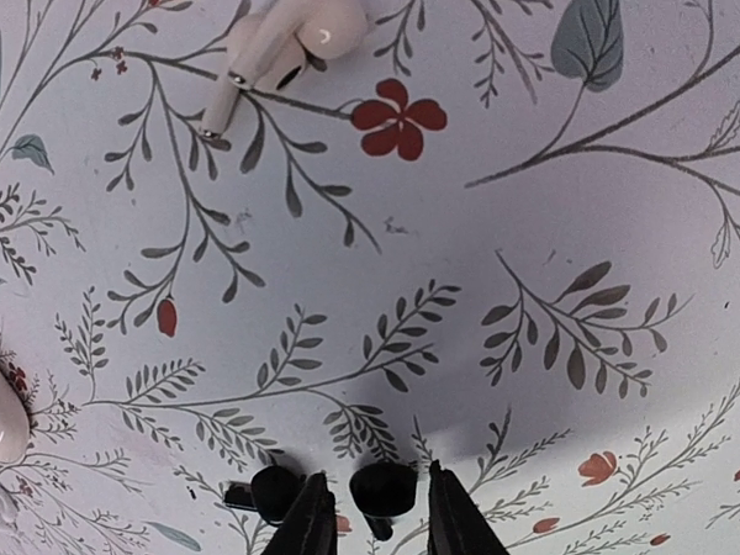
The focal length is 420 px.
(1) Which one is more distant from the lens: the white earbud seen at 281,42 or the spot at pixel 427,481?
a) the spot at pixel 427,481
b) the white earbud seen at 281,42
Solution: a
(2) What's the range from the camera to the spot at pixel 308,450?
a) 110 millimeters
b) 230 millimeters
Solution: a
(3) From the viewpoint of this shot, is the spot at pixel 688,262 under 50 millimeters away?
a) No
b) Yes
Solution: a
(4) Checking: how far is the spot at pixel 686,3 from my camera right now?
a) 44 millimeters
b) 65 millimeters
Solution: b
